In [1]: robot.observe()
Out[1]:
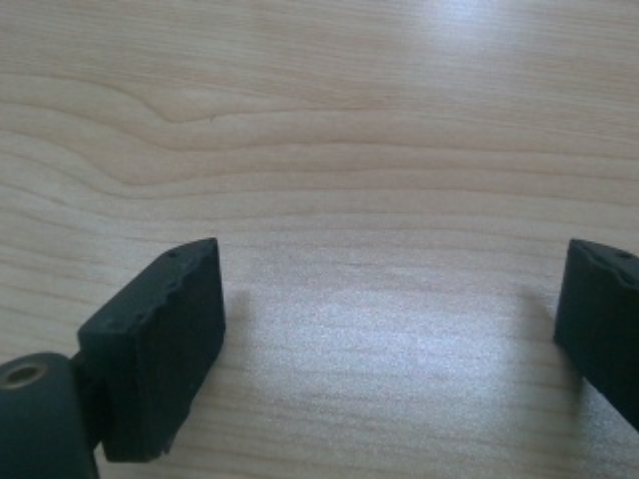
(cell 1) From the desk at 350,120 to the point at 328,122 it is 0.007 meters.
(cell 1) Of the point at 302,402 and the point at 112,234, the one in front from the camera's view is the point at 302,402.
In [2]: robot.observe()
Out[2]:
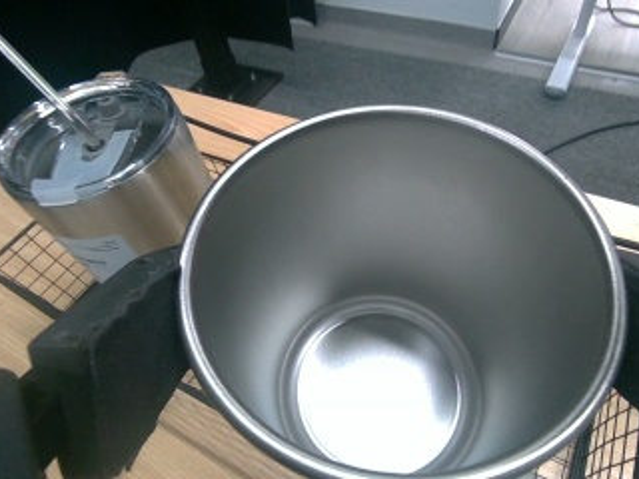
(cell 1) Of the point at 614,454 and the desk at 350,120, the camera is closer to the point at 614,454.
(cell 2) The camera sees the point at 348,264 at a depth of 0.123 meters.
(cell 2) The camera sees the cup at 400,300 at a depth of 0.129 meters.
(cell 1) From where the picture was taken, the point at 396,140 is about 0.134 meters away.
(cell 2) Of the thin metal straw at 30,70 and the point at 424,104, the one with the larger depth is the point at 424,104.
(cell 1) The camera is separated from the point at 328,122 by 0.138 meters.
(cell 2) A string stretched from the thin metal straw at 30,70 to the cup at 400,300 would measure 0.199 meters.
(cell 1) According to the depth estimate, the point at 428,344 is 0.104 meters from the camera.
